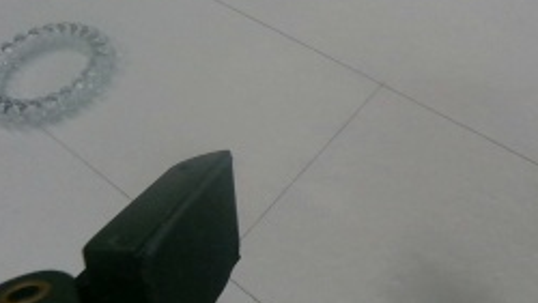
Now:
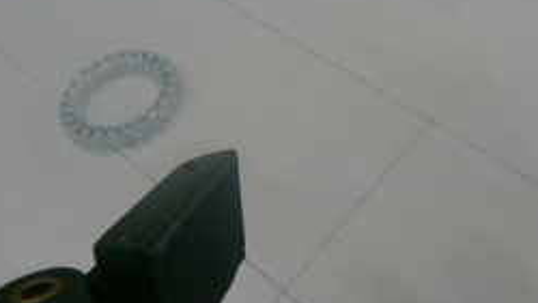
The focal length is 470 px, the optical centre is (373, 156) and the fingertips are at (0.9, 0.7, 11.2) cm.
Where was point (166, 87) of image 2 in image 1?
[96, 57]
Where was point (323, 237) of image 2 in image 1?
[263, 208]
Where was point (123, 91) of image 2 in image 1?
[48, 63]
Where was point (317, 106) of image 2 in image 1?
[260, 73]
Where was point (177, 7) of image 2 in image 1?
out of view
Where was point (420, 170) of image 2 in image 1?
[371, 135]
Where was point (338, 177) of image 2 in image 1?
[281, 144]
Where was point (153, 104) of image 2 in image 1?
[81, 75]
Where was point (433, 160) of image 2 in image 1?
[386, 124]
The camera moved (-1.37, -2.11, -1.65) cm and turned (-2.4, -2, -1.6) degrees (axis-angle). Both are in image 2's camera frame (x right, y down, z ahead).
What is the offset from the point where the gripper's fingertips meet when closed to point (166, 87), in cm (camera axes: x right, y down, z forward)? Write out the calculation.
Same point in image 1: (96, 57)
Lens distortion: small
Without the rotation = (96, 57) rotated by (2.4, 2, 1.6) degrees = (118, 31)
Parallax in y = 31 − 87 = -56 px
Pixels from centre = 31 − 156 = -125 px
Depth = (focal length × move down − pixels from centre × move ahead) ÷ parallax = (470 × (-2.11) − (-125) × (-1.65)) ÷ (-56) = (-991.7 − 206.25) ÷ (-56) = -1197.95 ÷ (-56) = 21.4 cm
Right of the camera = (x − centre x) × depth ÷ focal length = (166 − 373) × 21.4 ÷ 470 = -9.4 cm
Down from the camera = (y − centre y) × depth ÷ focal length = (87 − 156) × 21.4 ÷ 470 = -3.1 cm
From the fingertips = (right, down, depth) − fingertips = (-9.4, -3.1, 21.4) − (0.9, 0.7, 11.2) = (-10.3, -3.8, 10.2) cm
Between the fingers? no
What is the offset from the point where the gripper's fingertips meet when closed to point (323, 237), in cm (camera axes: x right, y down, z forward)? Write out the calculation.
Same point in image 1: (263, 208)
Lens distortion: small
Without the rotation = (263, 208) rotated by (2.4, 2, 1.6) degrees = (279, 185)
Parallax in y = 185 − 237 = -52 px
Pixels from centre = 185 − 156 = 29 px
Depth = (focal length × move down − pixels from centre × move ahead) ÷ parallax = (470 × (-2.11) − 29 × (-1.65)) ÷ (-52) = (-991.7 − (-47.85)) ÷ (-52) = -943.85 ÷ (-52) = 18.2 cm
Right of the camera = (x − centre x) × depth ÷ focal length = (323 − 373) × 18.2 ÷ 470 = -1.9 cm
Down from the camera = (y − centre y) × depth ÷ focal length = (237 − 156) × 18.2 ÷ 470 = 3.1 cm
From the fingertips = (right, down, depth) − fingertips = (-1.9, 3.1, 18.2) − (0.9, 0.7, 11.2) = (-2.8, 2.4, 7.0) cm
Between the fingers? no
